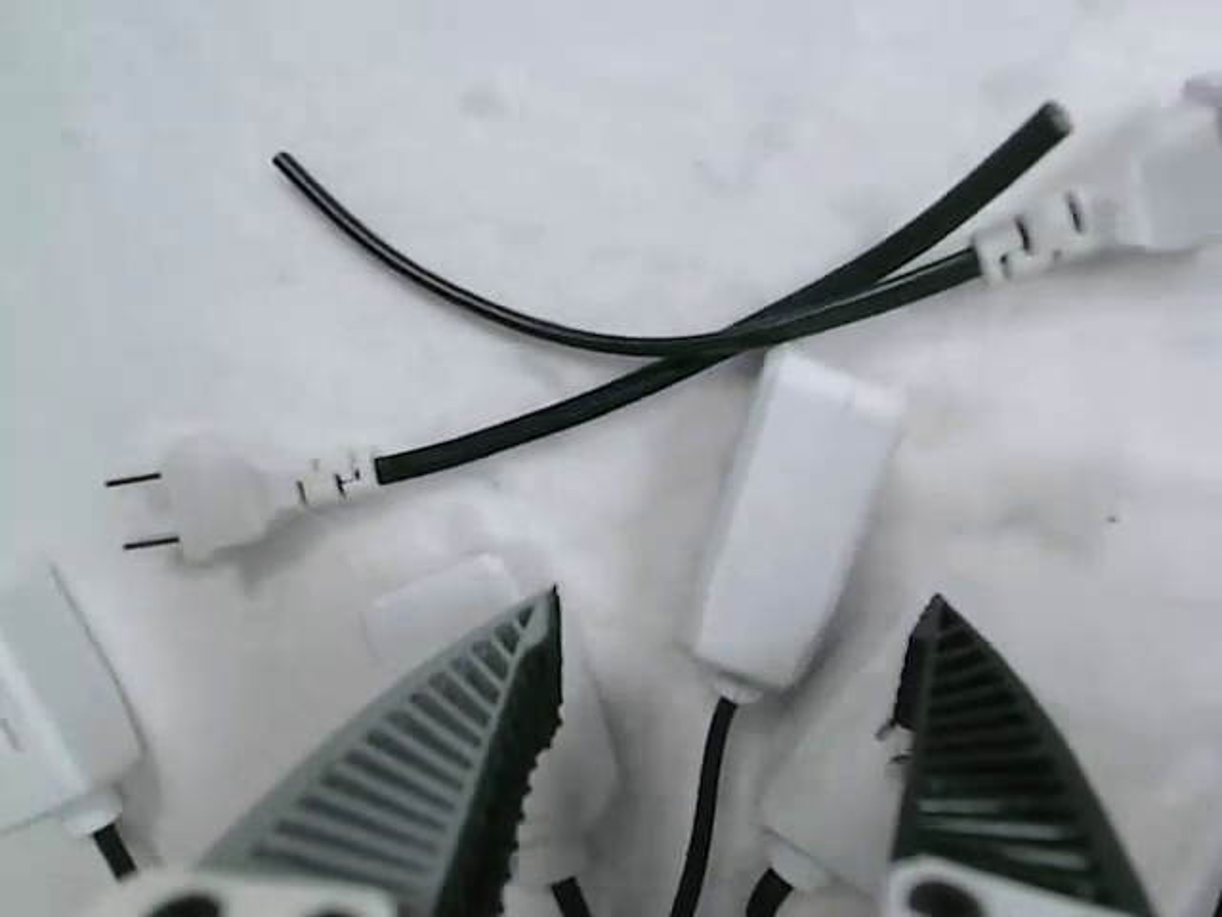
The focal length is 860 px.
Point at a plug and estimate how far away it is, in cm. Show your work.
Location: (231, 488)
Edge pixels: (223, 435), (262, 537)
Size in pixels = √((262 - 223)² + (537 - 435)²) = 109 px
True size ≈ 2.2 cm
Depth = focal length · true size / size in pixels = 860 · 2.2 / 109 = 17.4 cm
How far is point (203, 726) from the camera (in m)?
0.181
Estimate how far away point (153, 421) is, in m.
0.170
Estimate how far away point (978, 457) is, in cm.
14.7
